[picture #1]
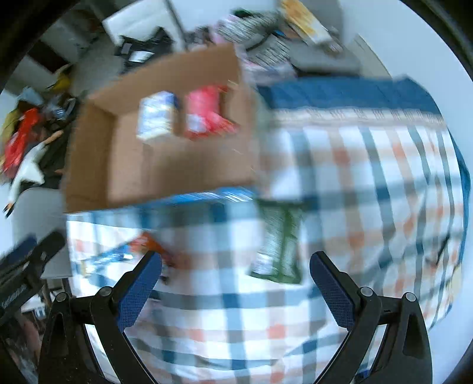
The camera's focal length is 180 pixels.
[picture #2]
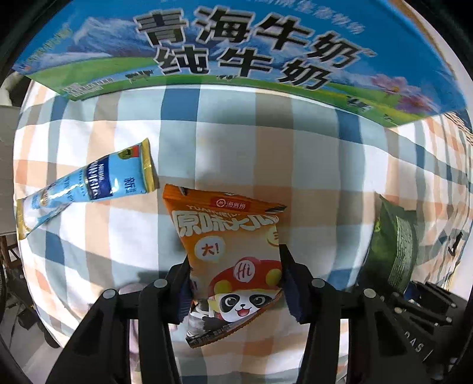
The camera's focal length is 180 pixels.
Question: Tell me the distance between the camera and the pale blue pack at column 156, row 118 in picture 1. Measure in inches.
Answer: About 10.4 inches

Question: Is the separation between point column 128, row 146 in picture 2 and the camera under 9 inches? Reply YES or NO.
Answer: YES

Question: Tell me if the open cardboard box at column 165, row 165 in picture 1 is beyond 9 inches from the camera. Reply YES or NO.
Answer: YES

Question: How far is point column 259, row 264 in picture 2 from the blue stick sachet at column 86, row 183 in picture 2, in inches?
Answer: About 5.4 inches

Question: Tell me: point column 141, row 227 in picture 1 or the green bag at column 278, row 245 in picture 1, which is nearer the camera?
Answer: The green bag at column 278, row 245 in picture 1

